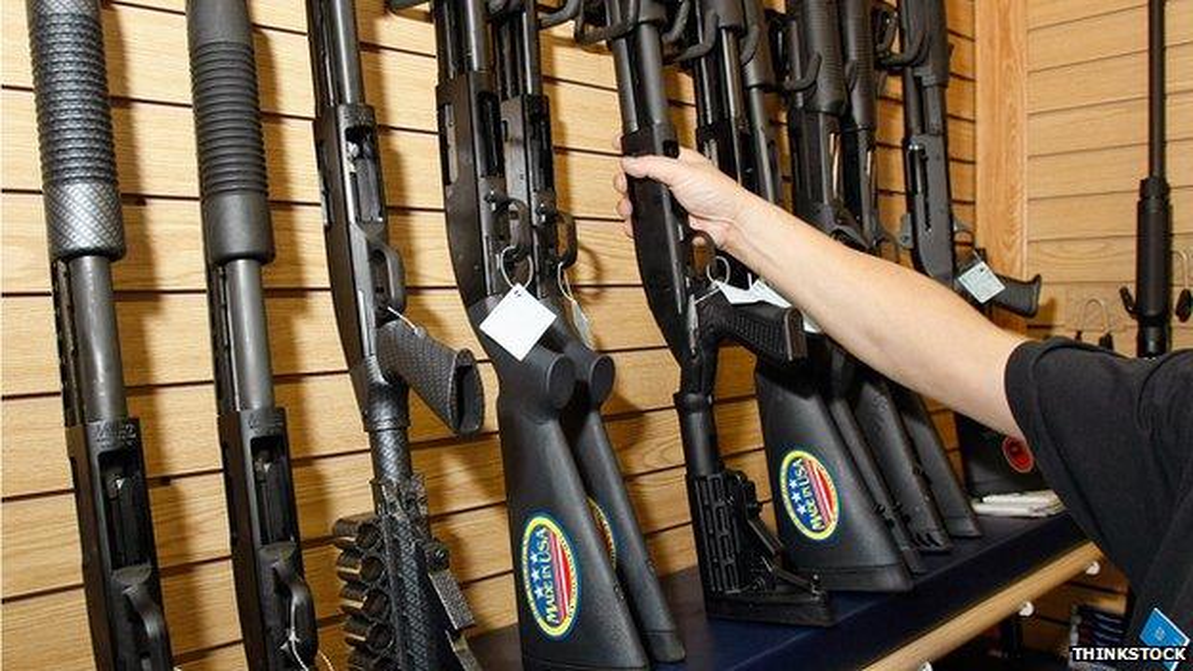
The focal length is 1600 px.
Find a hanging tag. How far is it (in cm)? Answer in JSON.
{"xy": [517, 322], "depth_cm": 118.5}
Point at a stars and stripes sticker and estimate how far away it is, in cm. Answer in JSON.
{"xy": [549, 576], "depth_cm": 119.4}
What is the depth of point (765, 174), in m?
1.47
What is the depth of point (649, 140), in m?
1.34
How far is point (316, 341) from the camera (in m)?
1.29
